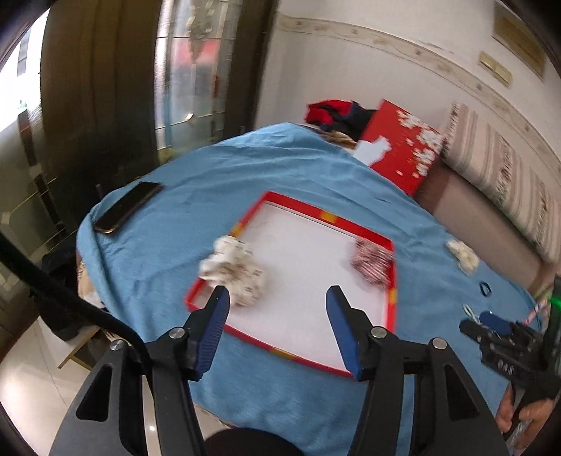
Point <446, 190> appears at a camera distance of fifty-five centimetres.
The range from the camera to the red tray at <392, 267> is thirty-four centimetres.
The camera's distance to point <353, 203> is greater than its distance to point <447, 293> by fourteen centimetres.
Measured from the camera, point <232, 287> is twenty-five centimetres away.
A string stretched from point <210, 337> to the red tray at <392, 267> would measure thirty-four centimetres.
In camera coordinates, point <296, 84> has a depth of ninety-two centimetres.
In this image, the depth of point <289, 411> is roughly nineteen centimetres.
